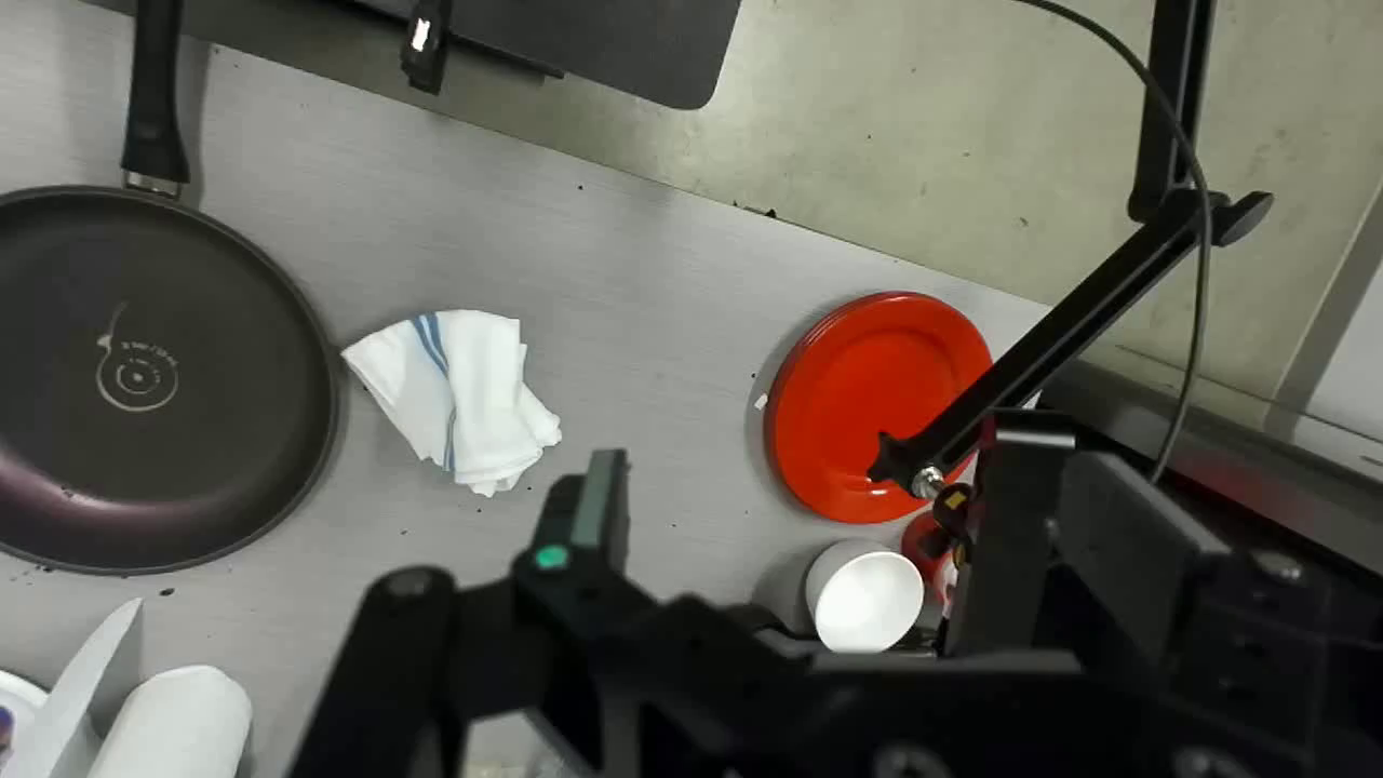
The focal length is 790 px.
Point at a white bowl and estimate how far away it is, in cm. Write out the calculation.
Pixel: (864, 595)
Edges: (804, 595), (923, 595)
Apparent size = 923 - 804 = 119 px
True size ~ 12.3 cm
Depth = focal length * true size / apparent size = 790 * 12.3 / 119 = 81.7 cm
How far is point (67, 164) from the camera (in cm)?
54.2
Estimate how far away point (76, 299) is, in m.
0.556
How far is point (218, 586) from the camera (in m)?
0.672
